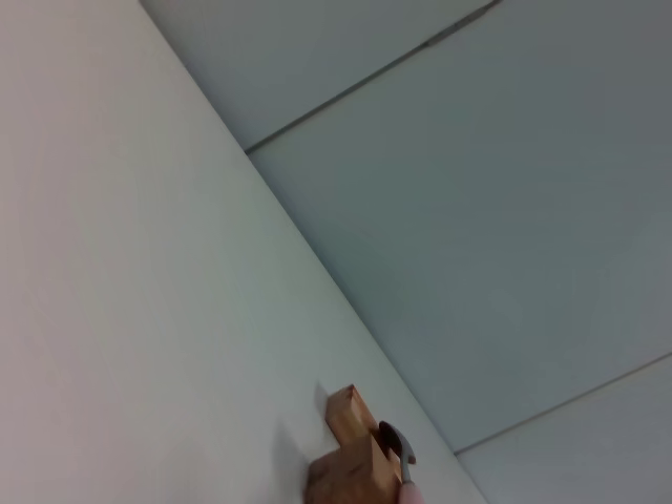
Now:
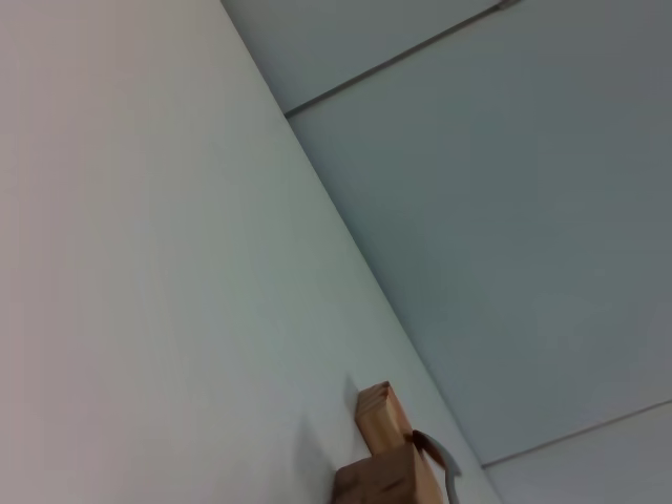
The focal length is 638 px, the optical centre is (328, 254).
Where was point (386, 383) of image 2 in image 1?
[351, 386]
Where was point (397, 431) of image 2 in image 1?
[361, 424]
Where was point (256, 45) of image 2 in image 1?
[215, 91]
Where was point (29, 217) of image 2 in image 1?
[60, 290]
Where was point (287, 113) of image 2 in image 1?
[247, 150]
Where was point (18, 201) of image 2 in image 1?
[50, 279]
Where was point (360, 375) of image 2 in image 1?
[329, 381]
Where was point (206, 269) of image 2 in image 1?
[190, 308]
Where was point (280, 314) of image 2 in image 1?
[254, 336]
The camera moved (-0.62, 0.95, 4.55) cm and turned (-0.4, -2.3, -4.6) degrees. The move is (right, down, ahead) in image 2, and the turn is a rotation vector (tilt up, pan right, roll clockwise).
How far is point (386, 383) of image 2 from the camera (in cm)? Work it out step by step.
In image 1: (351, 386)
Lens distortion: small
Without the rotation = (351, 386) rotated by (0.4, 2.3, 4.6) degrees = (366, 384)
Disparity in x = 366 - 386 = -20 px
Pixels from centre = 366 - 328 = 38 px
Depth = (focal length × move right - pixels from centre × move ahead) / disparity = (638 × (-0.62) - 38 × 4.55) / (-20) = (-395.56 - 172.9) / (-20) = -568.46 / (-20) = 28.4 cm
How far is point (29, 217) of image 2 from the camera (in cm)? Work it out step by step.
In image 1: (60, 290)
Lens distortion: small
Without the rotation = (60, 290) rotated by (0.4, 2.3, 4.6) degrees = (88, 265)
Disparity in x = 88 - 29 = 59 px
Pixels from centre = 88 - 328 = -240 px
Depth = (focal length × move right - pixels from centre × move ahead) / disparity = (638 × (-0.62) - (-240) × 4.55) / 59 = (-395.56 - (-1092)) / 59 = 696.44 / 59 = 11.8 cm
